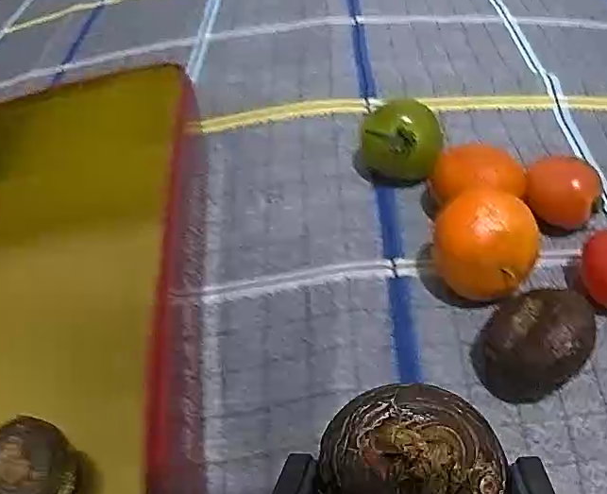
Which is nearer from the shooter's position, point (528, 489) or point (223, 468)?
point (528, 489)

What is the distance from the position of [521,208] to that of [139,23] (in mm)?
335

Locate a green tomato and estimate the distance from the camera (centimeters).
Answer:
(402, 136), 23.7 centimeters

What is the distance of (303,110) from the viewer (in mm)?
303

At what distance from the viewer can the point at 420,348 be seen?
202mm

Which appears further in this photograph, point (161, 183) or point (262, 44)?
point (262, 44)

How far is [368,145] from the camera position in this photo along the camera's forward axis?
246 mm

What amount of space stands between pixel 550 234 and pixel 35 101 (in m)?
0.25

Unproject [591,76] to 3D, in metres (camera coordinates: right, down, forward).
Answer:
(0.169, -0.109, 0.311)

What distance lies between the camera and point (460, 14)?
1.208ft

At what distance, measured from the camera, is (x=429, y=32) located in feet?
1.15

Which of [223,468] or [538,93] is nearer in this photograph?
[223,468]

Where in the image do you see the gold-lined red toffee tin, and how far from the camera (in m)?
[32, 210], 0.277 m

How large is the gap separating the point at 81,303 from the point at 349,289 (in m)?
0.11

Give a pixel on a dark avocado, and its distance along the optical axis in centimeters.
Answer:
[537, 339], 17.0 centimeters

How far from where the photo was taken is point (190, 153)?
238 millimetres

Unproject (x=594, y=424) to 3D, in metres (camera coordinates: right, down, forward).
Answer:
(0.098, 0.060, 0.173)

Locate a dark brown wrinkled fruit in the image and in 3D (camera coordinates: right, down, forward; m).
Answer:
(412, 476), at (0.019, 0.041, 0.097)

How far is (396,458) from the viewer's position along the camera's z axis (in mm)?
100

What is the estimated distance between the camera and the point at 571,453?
6.59 inches

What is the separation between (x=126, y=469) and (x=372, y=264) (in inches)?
4.80
